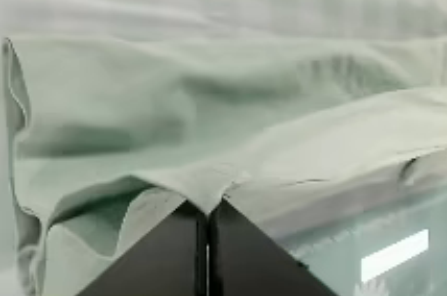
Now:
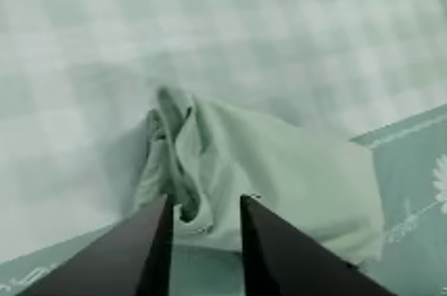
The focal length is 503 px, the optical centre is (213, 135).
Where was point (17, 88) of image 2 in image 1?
[154, 60]
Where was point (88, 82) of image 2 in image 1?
[224, 71]
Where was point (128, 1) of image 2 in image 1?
out of view
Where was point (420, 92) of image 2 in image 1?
out of view
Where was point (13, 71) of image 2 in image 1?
[154, 36]
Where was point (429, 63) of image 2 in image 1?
out of view
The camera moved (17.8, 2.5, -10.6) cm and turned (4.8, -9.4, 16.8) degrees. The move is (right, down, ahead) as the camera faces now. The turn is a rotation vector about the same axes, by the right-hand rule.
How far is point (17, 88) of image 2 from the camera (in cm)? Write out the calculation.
Same point in image 1: (154, 60)
Lens distortion: small
Without the rotation = (154, 60) rotated by (-4.8, 9.4, -16.8) degrees = (223, 111)
Shift in x = 223 - 17 = 206 px
Pixels from centre = 223 - 213 = 10 px
Depth = (focal length · move right - pixels from centre · move ahead) / shift = (503 · 17.8 - 10 · (-10.6)) / 206 = (8953.4 - (-106)) / 206 = 9059.4 / 206 = 44.0 cm
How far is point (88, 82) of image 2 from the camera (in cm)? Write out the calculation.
Same point in image 1: (224, 71)
Lens distortion: small
Without the rotation = (224, 71) rotated by (-4.8, 9.4, -16.8) degrees = (293, 100)
Shift in x = 293 - 88 = 205 px
Pixels from centre = 293 - 213 = 80 px
Depth = (focal length · move right - pixels from centre · move ahead) / shift = (503 · 17.8 - 80 · (-10.6)) / 205 = (8953.4 - (-848)) / 205 = 9801.4 / 205 = 47.8 cm
